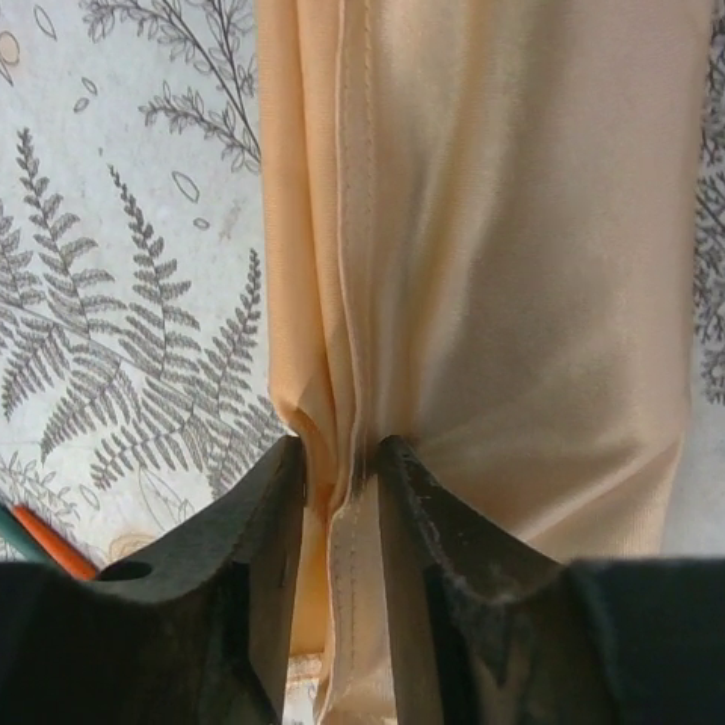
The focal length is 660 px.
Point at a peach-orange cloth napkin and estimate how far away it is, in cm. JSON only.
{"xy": [481, 124], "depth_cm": 11.6}
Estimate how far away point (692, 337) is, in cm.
12.1
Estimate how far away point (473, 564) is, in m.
0.077
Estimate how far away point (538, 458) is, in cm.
13.3
